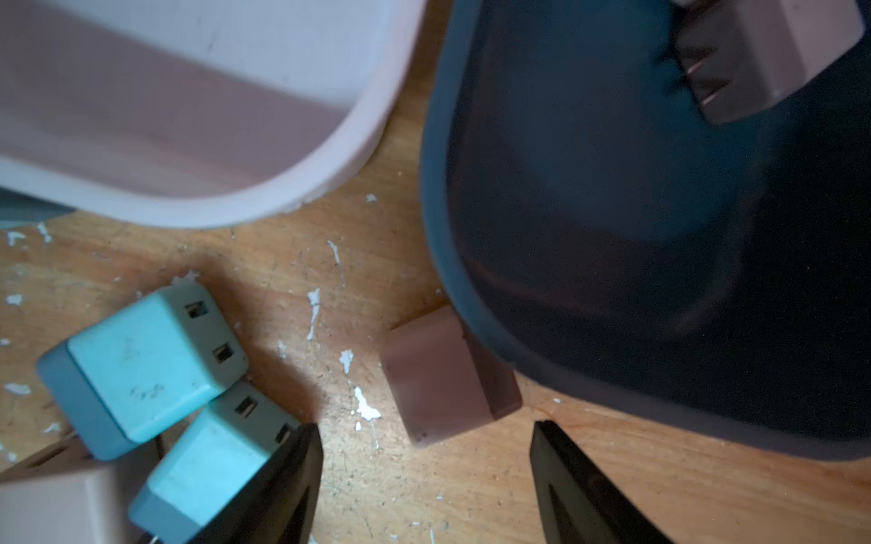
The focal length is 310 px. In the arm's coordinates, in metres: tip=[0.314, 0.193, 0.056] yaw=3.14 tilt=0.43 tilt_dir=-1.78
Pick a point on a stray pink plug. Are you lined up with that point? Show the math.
Stray pink plug: at (438, 381)
Going straight down, the gripper lands at: (424, 412)
Gap right in the picture ≈ 0.005 m
Gap up in the picture ≈ 0.011 m
Picture right, in the arm's axes = (cos(yaw), sin(yaw)) = (cos(3.14), sin(3.14)) = (-1.000, 0.002)
Picture up, in the arm's axes = (-sin(yaw), cos(yaw)) = (-0.002, -1.000)
Move = gap right × picture right + gap up × picture up = 0.005 × (-1.000, 0.002) + 0.011 × (-0.002, -1.000) = (-0.005, -0.011) m
Goal = tip + move = (0.314, 0.193) + (-0.005, -0.011) = (0.309, 0.182) m
Length of the move = √((-0.005)² + (-0.011)²) = 0.012 m
Lined up (within 0.02 m)? 0.012 < 0.02, so yes
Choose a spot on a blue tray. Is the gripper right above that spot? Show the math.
Blue tray: at (588, 212)
Going straight down, the gripper lands at: (424, 412)
Gap right in the picture ≈ 0.075 m
Gap up in the picture ≈ 0.071 m
Picture right, in the arm's axes = (cos(yaw), sin(yaw)) = (cos(3.14), sin(3.14)) = (-1.000, 0.002)
Picture up, in the arm's axes = (-sin(yaw), cos(yaw)) = (-0.002, -1.000)
Move = gap right × picture right + gap up × picture up = 0.075 × (-1.000, 0.002) + 0.071 × (-0.002, -1.000) = (-0.075, -0.071) m
Goal = tip + move = (0.314, 0.193) + (-0.075, -0.071) = (0.239, 0.122) m
Length of the move = √((-0.075)² + (-0.071)²) = 0.103 m
Lined up (within 0.02 m)? 0.103 ≥ 0.02, so no
